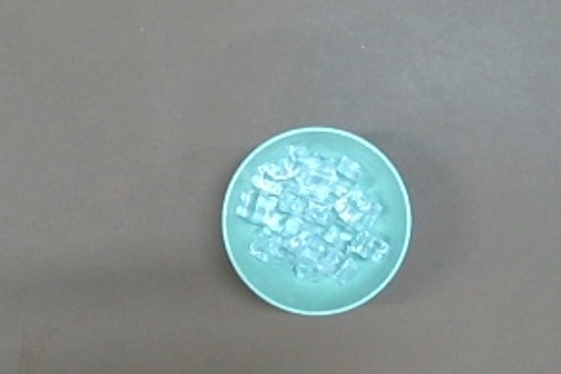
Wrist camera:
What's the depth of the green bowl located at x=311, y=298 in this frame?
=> 55.3 cm
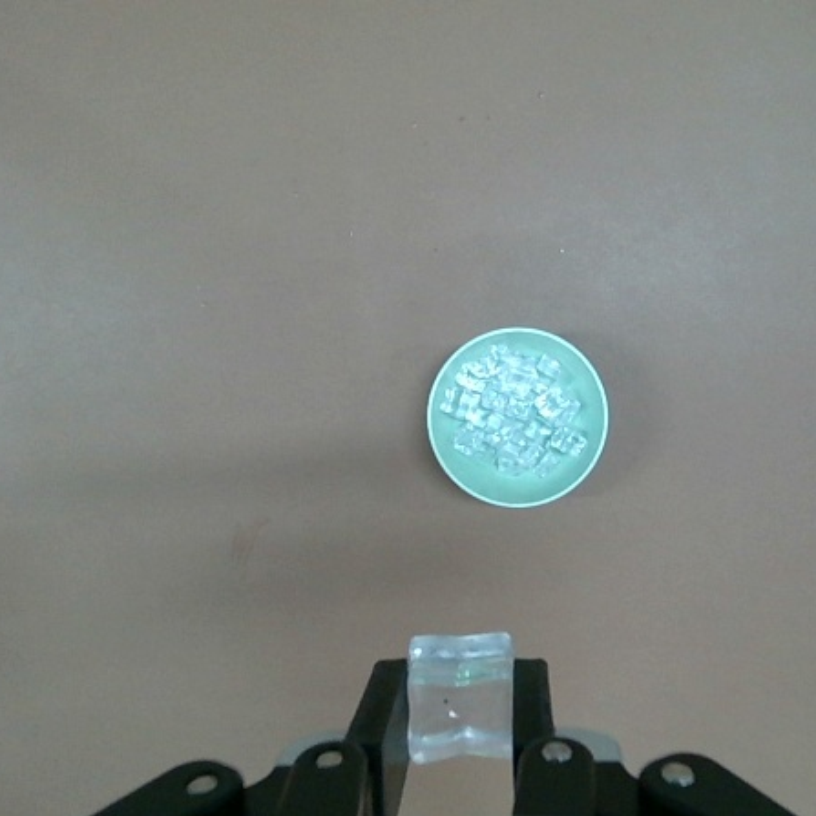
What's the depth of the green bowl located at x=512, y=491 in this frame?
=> 55.3 cm
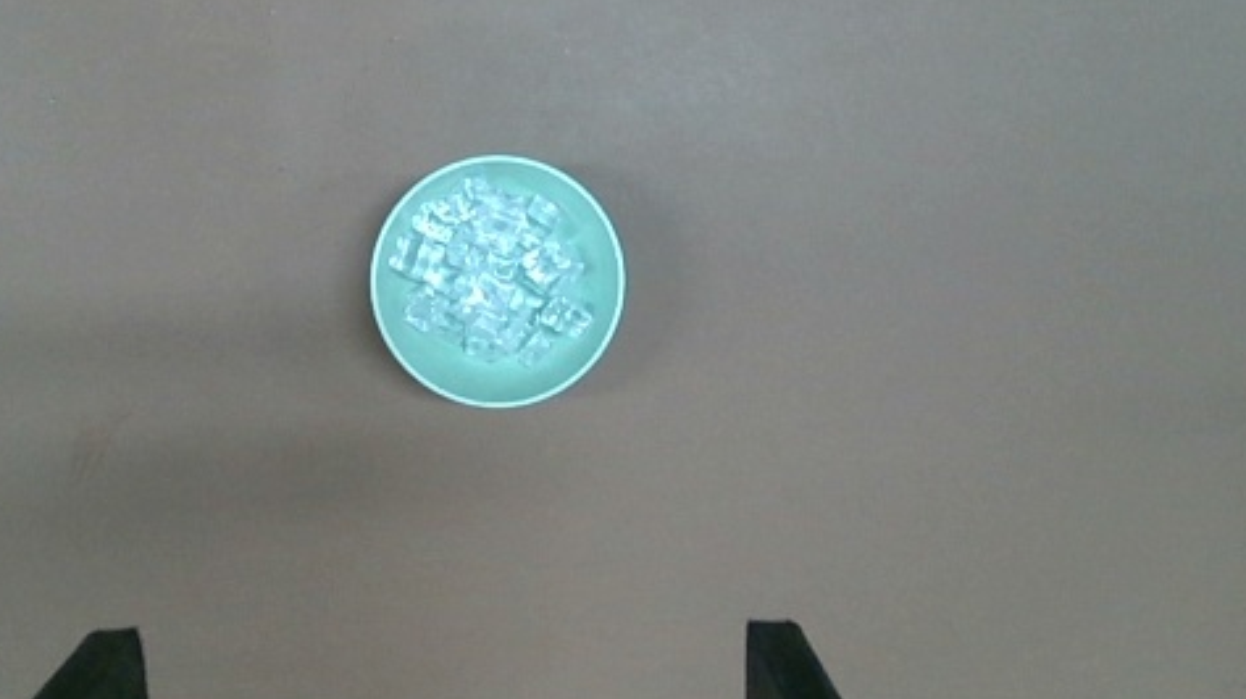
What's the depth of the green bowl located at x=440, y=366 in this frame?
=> 56.5 cm
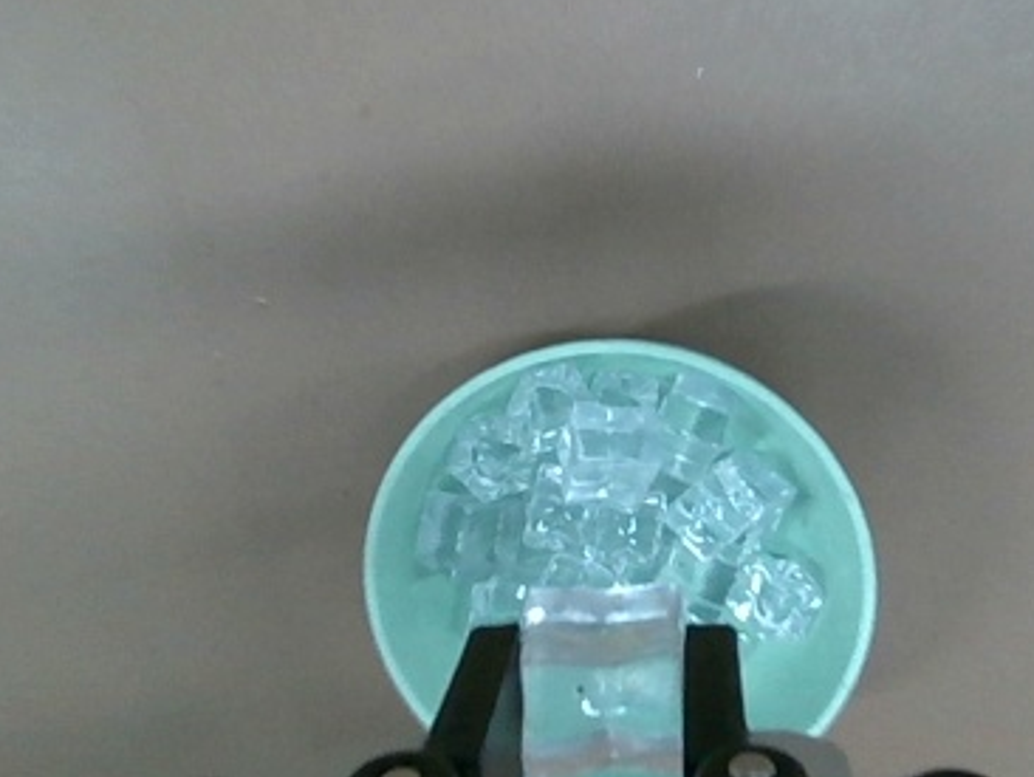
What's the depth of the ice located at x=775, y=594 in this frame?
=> 31.2 cm
